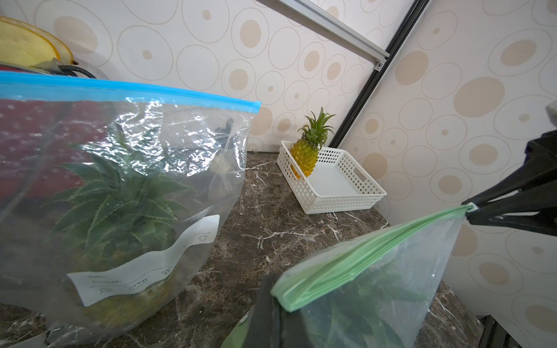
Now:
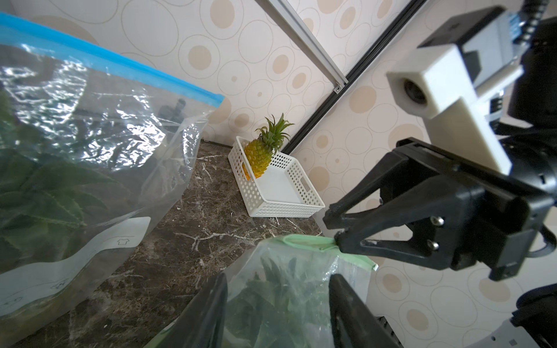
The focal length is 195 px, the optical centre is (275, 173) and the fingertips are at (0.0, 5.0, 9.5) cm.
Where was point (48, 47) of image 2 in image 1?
[140, 96]
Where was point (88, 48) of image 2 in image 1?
[162, 90]
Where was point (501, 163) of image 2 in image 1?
out of view
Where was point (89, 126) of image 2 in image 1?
[169, 145]
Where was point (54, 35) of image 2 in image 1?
[142, 86]
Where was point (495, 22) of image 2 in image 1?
out of view
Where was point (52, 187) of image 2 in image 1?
[152, 196]
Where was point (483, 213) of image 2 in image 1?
out of view
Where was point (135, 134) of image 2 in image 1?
[199, 146]
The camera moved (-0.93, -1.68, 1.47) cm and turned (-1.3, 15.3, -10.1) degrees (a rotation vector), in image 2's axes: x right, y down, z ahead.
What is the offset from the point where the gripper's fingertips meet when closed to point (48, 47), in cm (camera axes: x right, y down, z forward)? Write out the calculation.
Match in image 1: (140, 96)
Lens distortion: small
With the camera's turn undone = (140, 96) rotated by (1.3, -15.3, 10.1) degrees = (63, 35)
Shift in x = 63 − 48 = 15 px
Pixels from centre = 63 − 275 = -212 px
Depth = (focal length × move right − pixels from centre × move ahead) / shift = (195 × (-0.93) − (-212) × 1.47) / 15 = (-181.35 − (-311.64)) / 15 = 130.29 / 15 = 8.7 cm
Right of the camera ≈ -10.2 cm
Down from the camera ≈ -5.3 cm
From the fingertips = (right, down, depth) − fingertips = (-10.2, -5.3, 8.7) − (0.0, 5.0, 9.5) = (-10.2, -10.3, -0.8) cm
Would the fingertips close on that exact spot? no
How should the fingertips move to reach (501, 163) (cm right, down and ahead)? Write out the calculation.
Match in image 1: out of view, so can't triangulate
Depth ≈ 11.7 cm
Right of the camera = (x − centre x) × depth / focal length = (501 − 275) × 11.7 / 195 = 13.6 cm
Down from the camera = (y − centre y) × depth / focal length = (163 − 173) × 11.7 / 195 = -0.6 cm
From the fingertips = (right, down, depth) − fingertips = (13.6, -0.6, 11.7) − (0.0, 5.0, 9.5) = (13.6, -5.6, 2.2) cm
Would the fingertips close on that exact spot? no
